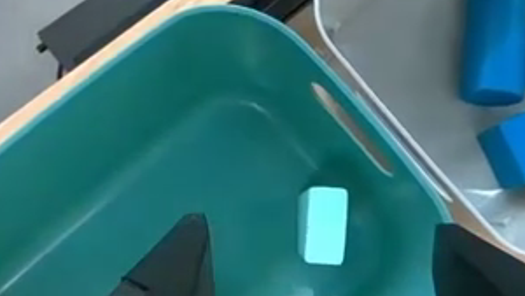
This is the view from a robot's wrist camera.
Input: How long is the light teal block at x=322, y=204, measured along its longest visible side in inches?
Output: around 1.1 in
